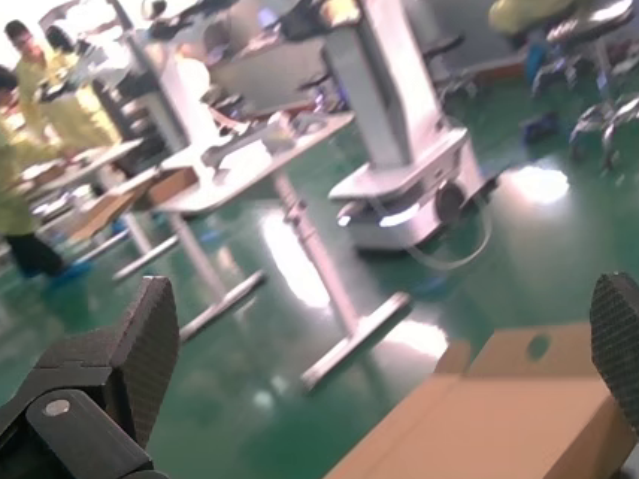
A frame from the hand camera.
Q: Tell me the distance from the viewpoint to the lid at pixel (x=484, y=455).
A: ~0.434 m
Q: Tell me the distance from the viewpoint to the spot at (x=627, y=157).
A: ~2.406 m
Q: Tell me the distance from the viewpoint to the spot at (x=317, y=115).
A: ~1.973 m
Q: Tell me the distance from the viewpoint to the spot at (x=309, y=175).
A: ~3.791 m
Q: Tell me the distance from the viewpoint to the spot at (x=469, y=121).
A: ~3.677 m
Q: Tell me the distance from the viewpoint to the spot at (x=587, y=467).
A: ~0.396 m
